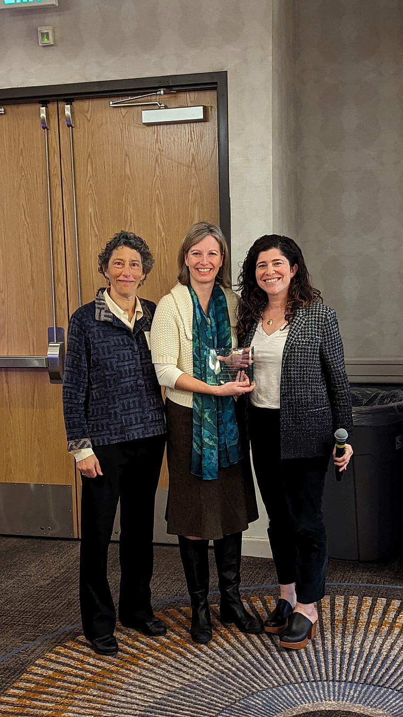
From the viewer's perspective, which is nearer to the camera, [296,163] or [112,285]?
[112,285]

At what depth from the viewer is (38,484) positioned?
3760 millimetres

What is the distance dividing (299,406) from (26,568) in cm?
172

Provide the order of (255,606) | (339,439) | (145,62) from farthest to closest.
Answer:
(145,62)
(255,606)
(339,439)

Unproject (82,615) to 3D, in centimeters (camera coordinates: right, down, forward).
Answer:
(-43, 92, 258)

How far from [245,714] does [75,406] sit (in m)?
1.10

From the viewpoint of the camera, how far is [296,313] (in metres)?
2.44

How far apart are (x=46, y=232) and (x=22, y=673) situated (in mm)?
2092

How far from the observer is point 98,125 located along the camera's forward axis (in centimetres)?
351

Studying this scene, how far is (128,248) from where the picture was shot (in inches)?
98.8

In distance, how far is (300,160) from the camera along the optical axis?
3861mm

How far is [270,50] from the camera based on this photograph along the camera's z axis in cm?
319

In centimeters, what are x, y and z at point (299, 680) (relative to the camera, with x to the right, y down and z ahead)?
(31, 103, 230)

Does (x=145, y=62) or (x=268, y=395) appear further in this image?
(x=145, y=62)

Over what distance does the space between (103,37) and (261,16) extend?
2.45 ft

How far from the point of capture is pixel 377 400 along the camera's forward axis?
353 cm

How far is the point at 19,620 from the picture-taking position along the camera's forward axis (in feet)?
9.21

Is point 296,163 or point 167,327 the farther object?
point 296,163

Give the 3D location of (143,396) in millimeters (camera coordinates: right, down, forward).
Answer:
(-204, 134, 2520)

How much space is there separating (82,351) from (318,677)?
1.32 meters

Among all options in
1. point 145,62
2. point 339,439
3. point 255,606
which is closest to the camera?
point 339,439

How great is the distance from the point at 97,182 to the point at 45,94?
48 centimetres

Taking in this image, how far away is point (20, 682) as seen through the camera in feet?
7.69
